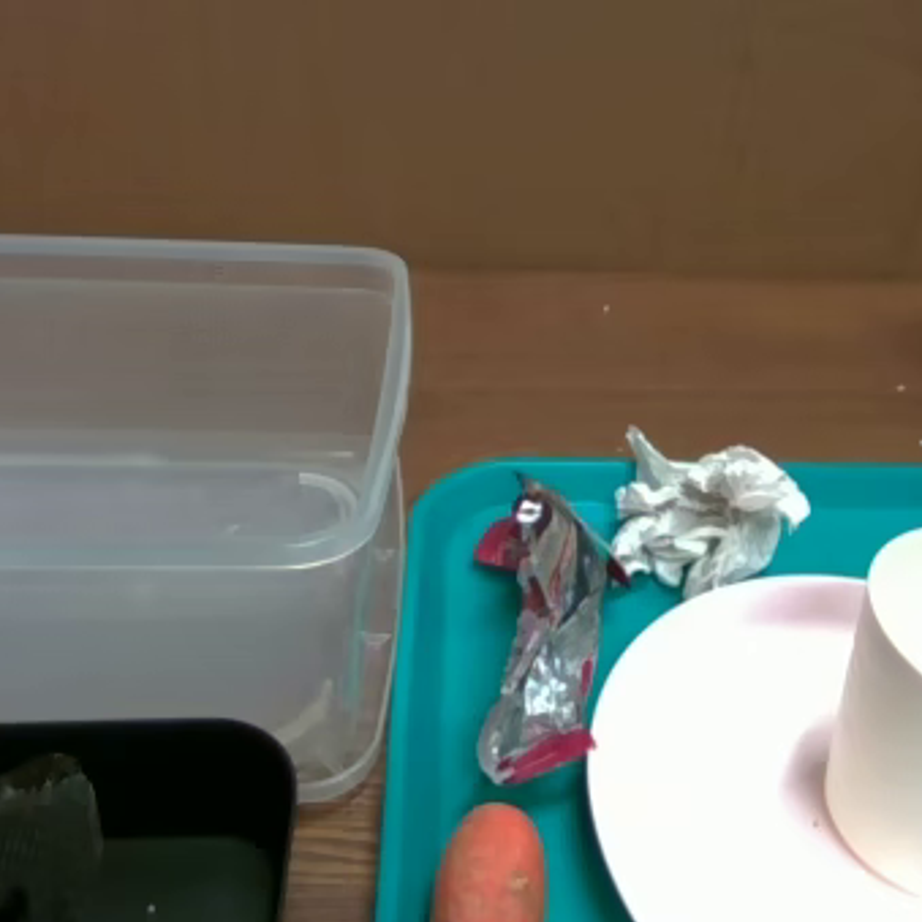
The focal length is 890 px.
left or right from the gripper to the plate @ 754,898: right
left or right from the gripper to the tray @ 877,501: right
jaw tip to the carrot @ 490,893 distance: 14.3 cm
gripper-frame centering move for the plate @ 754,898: 6.7 cm to the right, 14.0 cm down
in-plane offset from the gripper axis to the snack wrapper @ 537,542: 0.6 cm to the right, 7.4 cm down
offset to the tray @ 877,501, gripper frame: 16.4 cm to the right, 11.0 cm down, 29.3 cm forward
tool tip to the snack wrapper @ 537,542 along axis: 19.0 cm
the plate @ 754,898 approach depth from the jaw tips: 10.2 cm
